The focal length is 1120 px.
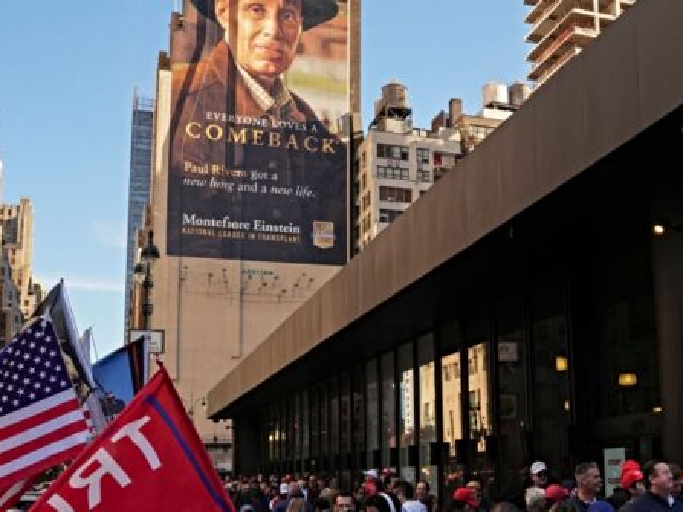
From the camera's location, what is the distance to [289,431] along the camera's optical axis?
40.0m

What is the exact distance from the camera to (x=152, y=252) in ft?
71.0

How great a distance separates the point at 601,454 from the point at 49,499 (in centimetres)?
1105

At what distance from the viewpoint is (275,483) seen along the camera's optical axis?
96.2 feet

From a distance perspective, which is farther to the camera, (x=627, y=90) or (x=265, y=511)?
(x=265, y=511)

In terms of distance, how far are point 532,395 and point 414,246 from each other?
2878 mm

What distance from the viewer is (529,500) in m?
7.54

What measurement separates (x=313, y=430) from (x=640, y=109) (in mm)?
25918

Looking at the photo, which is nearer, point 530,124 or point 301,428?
point 530,124

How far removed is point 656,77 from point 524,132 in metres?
2.74

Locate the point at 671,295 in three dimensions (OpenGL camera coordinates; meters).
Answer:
(3.44, -0.41, -11.54)

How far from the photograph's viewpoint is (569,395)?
15.3 m

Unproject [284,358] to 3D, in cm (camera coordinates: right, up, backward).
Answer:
(-147, -266, -2907)

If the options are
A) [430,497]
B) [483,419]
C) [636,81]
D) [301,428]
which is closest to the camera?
[636,81]

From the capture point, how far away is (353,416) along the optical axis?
28.5m

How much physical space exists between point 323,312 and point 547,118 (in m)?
12.7

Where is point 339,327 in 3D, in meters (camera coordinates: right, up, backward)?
(-0.03, -1.39, -21.70)

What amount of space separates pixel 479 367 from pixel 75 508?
48.7 ft

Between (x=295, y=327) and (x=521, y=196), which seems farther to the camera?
(x=295, y=327)

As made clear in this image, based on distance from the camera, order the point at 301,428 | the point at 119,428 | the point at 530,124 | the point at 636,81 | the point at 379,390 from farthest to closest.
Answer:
the point at 301,428 > the point at 379,390 > the point at 530,124 > the point at 636,81 > the point at 119,428

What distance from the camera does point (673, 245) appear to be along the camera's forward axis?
11.7m

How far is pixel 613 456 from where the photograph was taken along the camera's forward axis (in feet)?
46.0

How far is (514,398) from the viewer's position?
17.5 meters
